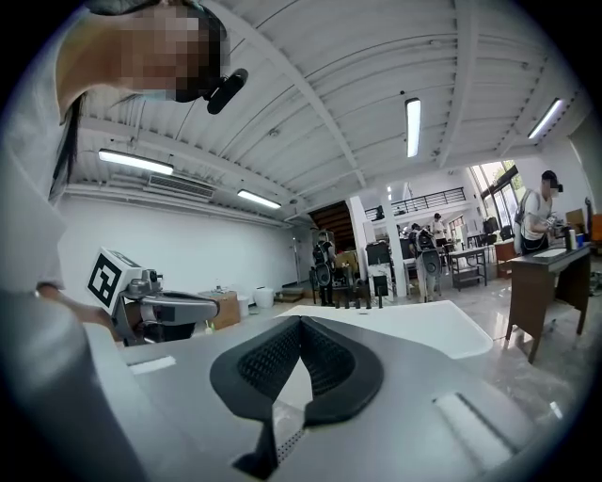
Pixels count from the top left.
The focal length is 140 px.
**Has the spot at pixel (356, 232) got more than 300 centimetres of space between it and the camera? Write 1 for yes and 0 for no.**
1

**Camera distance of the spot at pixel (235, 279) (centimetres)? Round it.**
The camera is 363 centimetres from the spot at pixel (235, 279).

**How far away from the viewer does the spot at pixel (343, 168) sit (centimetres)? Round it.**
278 centimetres from the camera.

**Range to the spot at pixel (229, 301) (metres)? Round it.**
The camera is 2.55 metres from the spot at pixel (229, 301).

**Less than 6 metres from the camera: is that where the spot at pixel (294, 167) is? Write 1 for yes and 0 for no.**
1

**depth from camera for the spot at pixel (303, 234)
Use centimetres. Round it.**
622 centimetres from the camera.

